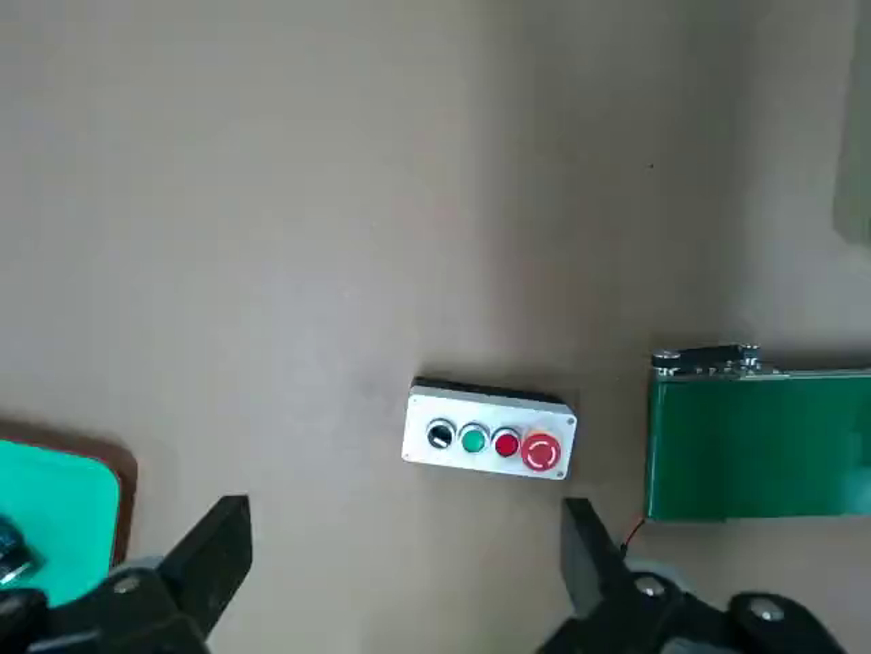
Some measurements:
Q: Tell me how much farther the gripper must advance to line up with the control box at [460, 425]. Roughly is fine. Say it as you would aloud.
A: Thirty-six centimetres
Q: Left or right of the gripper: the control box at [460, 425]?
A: Right
